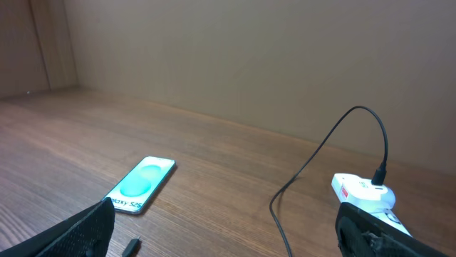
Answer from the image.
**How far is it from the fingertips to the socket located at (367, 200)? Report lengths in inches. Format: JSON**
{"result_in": 12.4}

